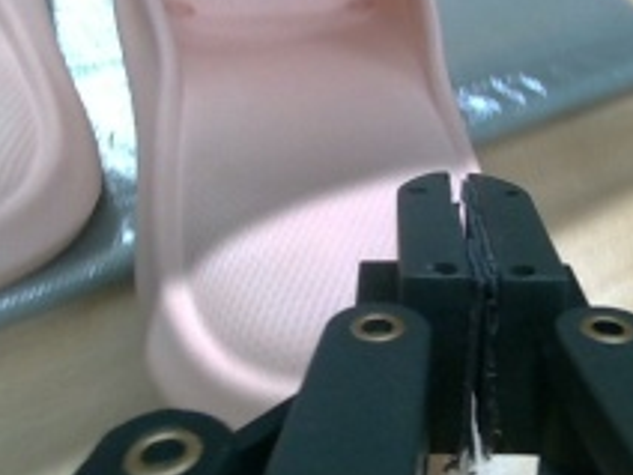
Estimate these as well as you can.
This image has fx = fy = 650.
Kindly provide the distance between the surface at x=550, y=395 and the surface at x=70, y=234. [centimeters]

14.0

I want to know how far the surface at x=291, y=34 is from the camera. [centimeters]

21.3

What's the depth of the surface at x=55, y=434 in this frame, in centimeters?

16.4

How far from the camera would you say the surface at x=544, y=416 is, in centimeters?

7.6

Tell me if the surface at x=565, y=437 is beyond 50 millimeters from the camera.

yes

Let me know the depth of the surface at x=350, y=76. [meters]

0.196

